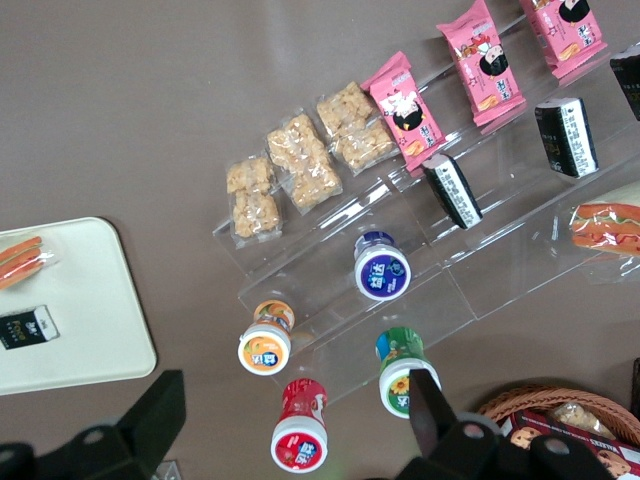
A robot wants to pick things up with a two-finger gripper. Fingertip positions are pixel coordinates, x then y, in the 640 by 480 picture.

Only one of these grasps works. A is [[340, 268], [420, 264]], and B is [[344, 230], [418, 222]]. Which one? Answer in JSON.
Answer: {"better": "A", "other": "slips"}

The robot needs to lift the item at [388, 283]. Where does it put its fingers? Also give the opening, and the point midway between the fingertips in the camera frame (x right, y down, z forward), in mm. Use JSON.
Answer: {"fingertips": [[346, 275], [414, 256]], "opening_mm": 75, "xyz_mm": [60, 27, 413]}

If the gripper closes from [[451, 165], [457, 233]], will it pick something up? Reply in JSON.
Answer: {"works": false, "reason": "finger_hits_object"}

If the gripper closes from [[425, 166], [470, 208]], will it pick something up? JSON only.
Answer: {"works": false, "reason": "finger_hits_object"}

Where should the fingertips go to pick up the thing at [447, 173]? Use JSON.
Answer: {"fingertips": [[427, 202], [471, 178]]}

